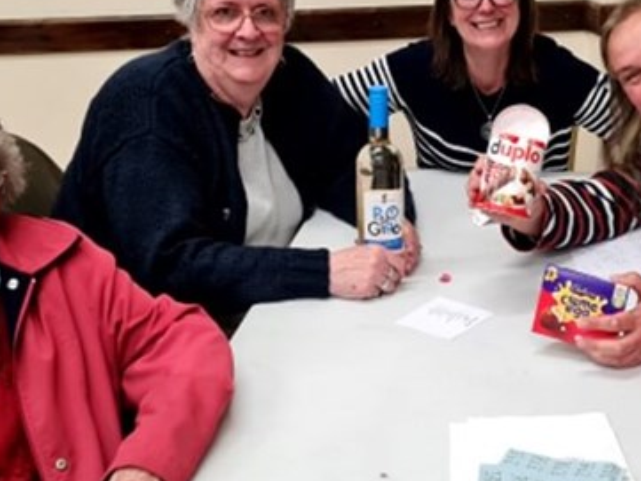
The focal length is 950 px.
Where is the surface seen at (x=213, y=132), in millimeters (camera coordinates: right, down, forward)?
(-197, -204, 1829)

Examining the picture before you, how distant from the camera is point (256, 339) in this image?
152 cm

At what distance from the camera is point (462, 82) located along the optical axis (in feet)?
7.83

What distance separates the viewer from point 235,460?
121 centimetres

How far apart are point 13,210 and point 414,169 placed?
1.07 meters

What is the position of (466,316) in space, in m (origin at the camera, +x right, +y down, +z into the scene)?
(0.24, 0.13, 1.56)

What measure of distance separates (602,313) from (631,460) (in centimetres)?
28

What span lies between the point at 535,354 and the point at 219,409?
474 mm

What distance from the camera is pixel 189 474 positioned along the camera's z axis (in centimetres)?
119

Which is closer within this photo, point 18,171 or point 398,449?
point 398,449

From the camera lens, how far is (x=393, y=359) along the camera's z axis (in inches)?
56.3

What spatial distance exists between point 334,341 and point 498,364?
263 mm

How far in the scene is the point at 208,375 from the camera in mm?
1316

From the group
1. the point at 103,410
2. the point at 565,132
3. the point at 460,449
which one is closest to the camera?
the point at 460,449

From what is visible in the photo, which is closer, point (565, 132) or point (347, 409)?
point (347, 409)

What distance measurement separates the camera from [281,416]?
4.25 feet

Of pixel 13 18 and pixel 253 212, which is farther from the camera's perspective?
pixel 13 18

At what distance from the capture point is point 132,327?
1.44 meters

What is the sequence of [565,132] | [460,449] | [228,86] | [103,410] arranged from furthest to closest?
[565,132], [228,86], [103,410], [460,449]

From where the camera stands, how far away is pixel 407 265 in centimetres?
175

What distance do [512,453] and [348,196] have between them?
101 centimetres

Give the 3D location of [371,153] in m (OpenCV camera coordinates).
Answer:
(0.09, -0.16, 1.73)

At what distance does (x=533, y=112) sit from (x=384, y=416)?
2.10 ft
